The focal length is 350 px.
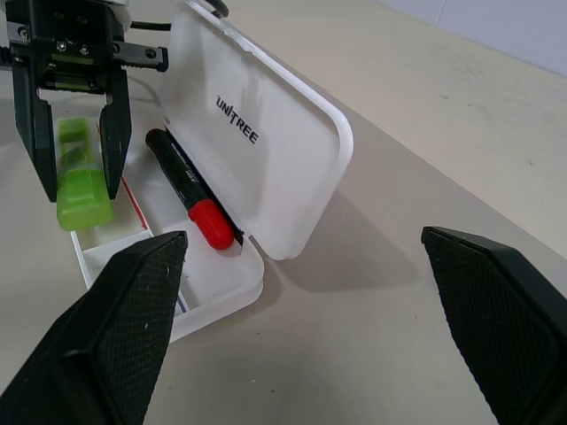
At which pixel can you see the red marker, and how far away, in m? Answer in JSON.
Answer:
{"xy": [191, 189], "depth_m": 0.213}

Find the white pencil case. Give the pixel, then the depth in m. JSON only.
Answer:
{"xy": [274, 168], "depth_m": 0.178}

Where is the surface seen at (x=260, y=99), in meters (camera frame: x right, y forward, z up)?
(-0.010, 0.181, 0.058)

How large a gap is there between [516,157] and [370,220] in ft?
0.700

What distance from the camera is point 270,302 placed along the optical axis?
0.631 feet

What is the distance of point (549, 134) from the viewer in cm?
39.3

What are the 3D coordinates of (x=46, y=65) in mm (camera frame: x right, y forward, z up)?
(-125, 185, 78)

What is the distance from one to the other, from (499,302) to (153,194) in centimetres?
21.9

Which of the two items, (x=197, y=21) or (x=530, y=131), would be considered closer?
(x=197, y=21)

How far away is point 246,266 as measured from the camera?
20.5cm

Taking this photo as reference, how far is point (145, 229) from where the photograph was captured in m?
0.218

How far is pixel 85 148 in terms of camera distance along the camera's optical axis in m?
0.220

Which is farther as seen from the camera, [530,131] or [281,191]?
[530,131]

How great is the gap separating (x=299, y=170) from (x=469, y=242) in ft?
0.308

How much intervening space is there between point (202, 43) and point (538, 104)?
44.6 cm

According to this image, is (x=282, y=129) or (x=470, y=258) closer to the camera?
(x=470, y=258)

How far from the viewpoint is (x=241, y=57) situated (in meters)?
0.189

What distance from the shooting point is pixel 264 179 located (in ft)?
0.612

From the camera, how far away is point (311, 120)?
15.3 centimetres
